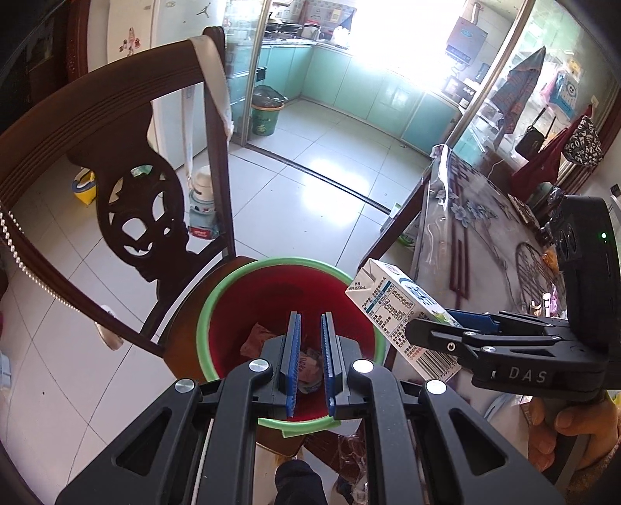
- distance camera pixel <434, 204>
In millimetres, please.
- Close to 448 mm.
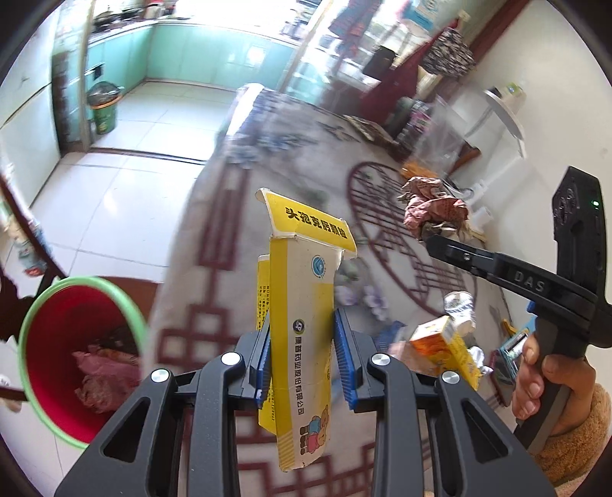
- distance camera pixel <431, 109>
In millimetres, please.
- Close to 480 mm.
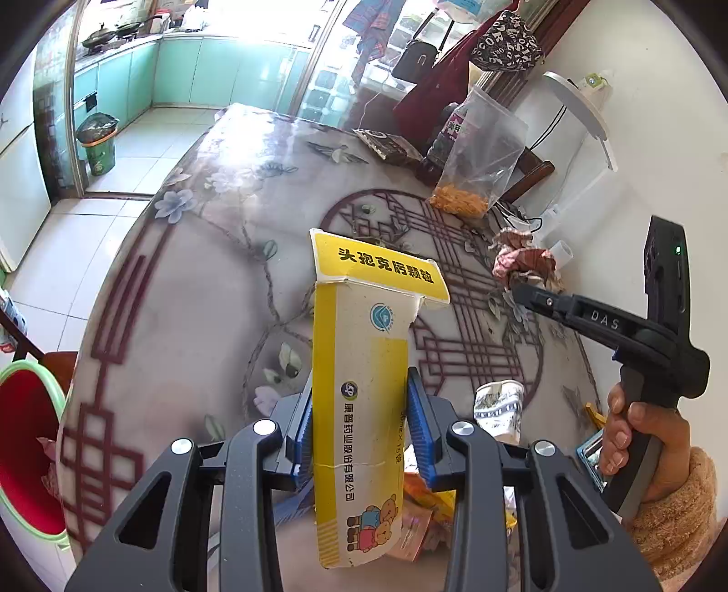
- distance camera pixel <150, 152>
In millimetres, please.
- Close to 1250 mm.
